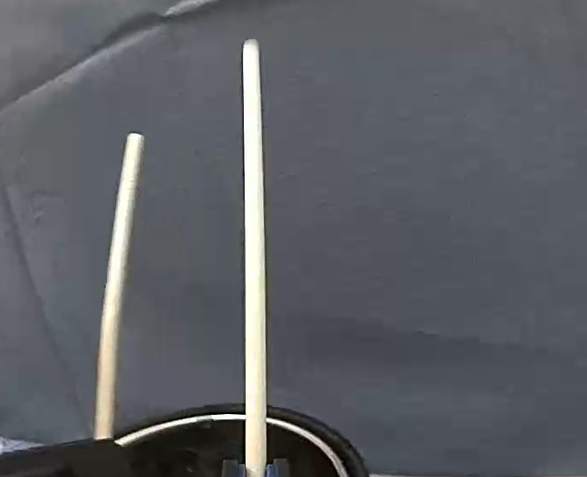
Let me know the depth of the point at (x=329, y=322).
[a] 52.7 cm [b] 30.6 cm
[b]
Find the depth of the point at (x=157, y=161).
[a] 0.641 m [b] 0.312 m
[b]
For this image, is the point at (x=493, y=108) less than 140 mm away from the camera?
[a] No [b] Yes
[a]
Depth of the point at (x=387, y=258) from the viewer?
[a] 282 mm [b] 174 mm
[a]
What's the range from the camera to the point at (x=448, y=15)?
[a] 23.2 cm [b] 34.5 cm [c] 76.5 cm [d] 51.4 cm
[a]
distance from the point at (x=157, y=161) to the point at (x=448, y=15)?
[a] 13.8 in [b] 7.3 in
[b]
